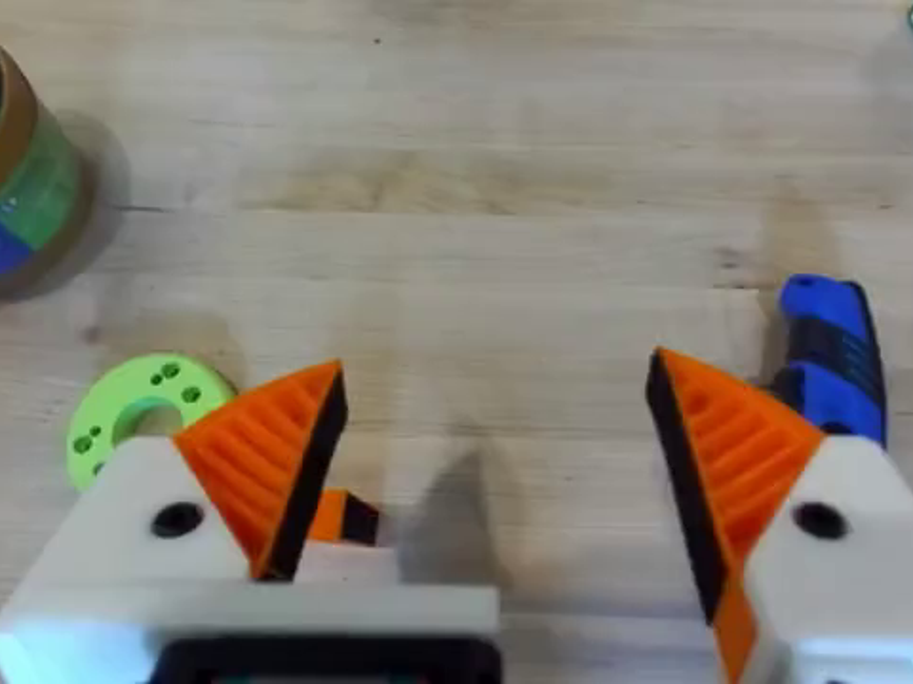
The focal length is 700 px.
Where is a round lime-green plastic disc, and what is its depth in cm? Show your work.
Location: (155, 380)
Edge pixels: (66, 448), (203, 365)
Span in the image = sqrt((203 - 66)**2 + (448 - 365)**2) = 160 px
Physical span ~ 8.1 cm
Depth = focal length * physical span / span in the image = 700 * 8.1 / 160 = 35.4 cm
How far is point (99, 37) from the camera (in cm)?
48.3
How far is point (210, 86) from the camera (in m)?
0.47
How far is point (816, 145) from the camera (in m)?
0.43
